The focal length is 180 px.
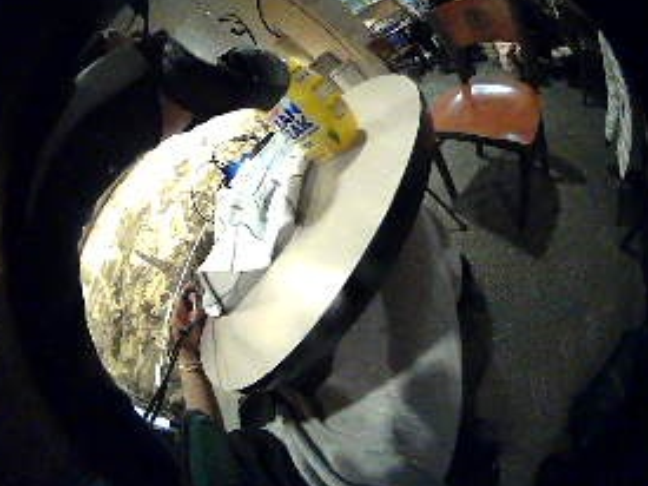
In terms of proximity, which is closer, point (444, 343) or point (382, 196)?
point (382, 196)

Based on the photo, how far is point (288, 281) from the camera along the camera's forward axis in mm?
140

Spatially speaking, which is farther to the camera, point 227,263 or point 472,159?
point 472,159

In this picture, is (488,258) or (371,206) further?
(488,258)

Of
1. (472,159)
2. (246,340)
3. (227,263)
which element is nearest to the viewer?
(246,340)

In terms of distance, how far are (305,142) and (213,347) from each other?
0.300 m

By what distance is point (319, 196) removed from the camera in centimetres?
16.9

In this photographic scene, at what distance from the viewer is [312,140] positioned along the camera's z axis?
0.177m

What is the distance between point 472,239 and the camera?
0.609 meters

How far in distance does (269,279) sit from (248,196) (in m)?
0.179

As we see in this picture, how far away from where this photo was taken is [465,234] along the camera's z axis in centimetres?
64.1

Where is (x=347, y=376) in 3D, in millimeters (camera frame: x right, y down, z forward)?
(23, 155, 176)

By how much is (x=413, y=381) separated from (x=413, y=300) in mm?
88

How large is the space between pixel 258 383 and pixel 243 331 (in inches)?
2.38

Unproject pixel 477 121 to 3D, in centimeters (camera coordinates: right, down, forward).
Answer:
(43.4, -35.5, 32.4)

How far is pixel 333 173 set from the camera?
0.169 m

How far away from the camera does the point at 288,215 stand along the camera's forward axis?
17.3cm

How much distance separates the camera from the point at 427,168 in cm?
10.7

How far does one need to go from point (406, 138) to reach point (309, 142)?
11.2 centimetres

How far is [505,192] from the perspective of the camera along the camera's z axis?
53.5cm

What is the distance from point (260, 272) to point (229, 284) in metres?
0.108

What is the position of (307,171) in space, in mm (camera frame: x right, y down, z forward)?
(-25, -100, 238)

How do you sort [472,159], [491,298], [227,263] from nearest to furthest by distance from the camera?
[227,263], [491,298], [472,159]
